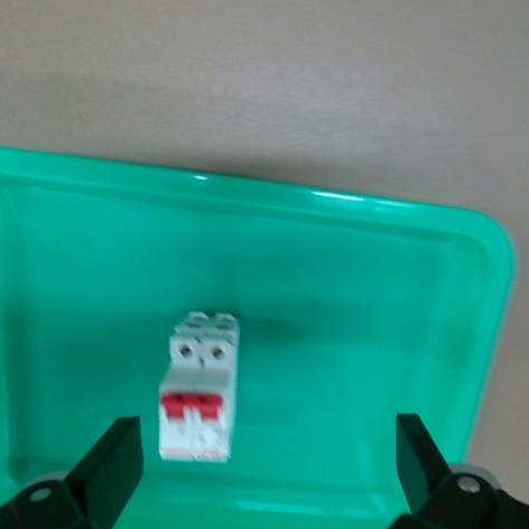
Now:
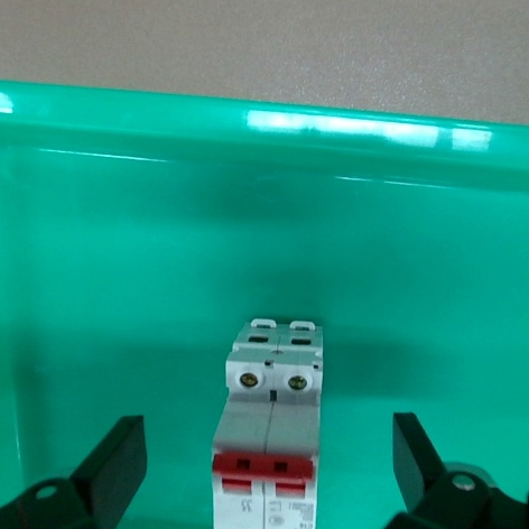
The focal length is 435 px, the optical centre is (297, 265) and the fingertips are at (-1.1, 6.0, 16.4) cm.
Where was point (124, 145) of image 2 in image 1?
[101, 191]
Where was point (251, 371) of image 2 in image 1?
[187, 346]
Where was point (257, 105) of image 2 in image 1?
[198, 173]
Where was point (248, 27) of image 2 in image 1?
[191, 117]
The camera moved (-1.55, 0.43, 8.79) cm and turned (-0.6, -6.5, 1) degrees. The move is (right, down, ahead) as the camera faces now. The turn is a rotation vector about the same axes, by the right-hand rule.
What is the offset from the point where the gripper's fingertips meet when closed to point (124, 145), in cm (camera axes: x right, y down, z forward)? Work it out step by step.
In image 1: (101, 191)
Lens distortion: small
Without the rotation = (101, 191) rotated by (0.6, 6.5, -1) degrees = (156, 192)
Parallax in y = 192 − 145 = 47 px
Pixels from centre = 192 − 265 = -73 px
Depth = (focal length × move down − pixels from centre × move ahead) ÷ parallax = (435 × 0.43 − (-73) × 8.79) ÷ 47 = (187.05 − (-641.67)) ÷ 47 = 828.72 ÷ 47 = 17.6 cm
Right of the camera = (x − centre x) × depth ÷ focal length = (124 − 297) × 17.6 ÷ 435 = -7.0 cm
Down from the camera = (y − centre y) × depth ÷ focal length = (145 − 265) × 17.6 ÷ 435 = -4.9 cm
Offset = (right, down, depth) − fingertips = (-7.0, -4.9, 17.6) − (-1.1, 6.0, 16.4) = (-5.9, -10.9, 1.2) cm
Would the fingertips close on that exact spot? no
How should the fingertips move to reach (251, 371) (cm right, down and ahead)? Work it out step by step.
In image 1: (187, 346)
Lens distortion: small
Without the rotation = (187, 346) rotated by (0.6, 6.5, -1) degrees = (240, 341)
Parallax in y = 341 − 371 = -30 px
Pixels from centre = 341 − 265 = 76 px
Depth = (focal length × move down − pixels from centre × move ahead) ÷ parallax = (435 × 0.43 − 76 × 8.79) ÷ (-30) = (187.05 − 668.04) ÷ (-30) = -480.99 ÷ (-30) = 16.0 cm
Right of the camera = (x − centre x) × depth ÷ focal length = (251 − 297) × 16.0 ÷ 435 = -1.7 cm
Down from the camera = (y − centre y) × depth ÷ focal length = (371 − 265) × 16.0 ÷ 435 = 3.9 cm
Offset = (right, down, depth) − fingertips = (-1.7, 3.9, 16.0) − (-1.1, 6.0, 16.4) = (-0.6, -2.1, -0.4) cm
Would the fingertips close on that exact spot? no
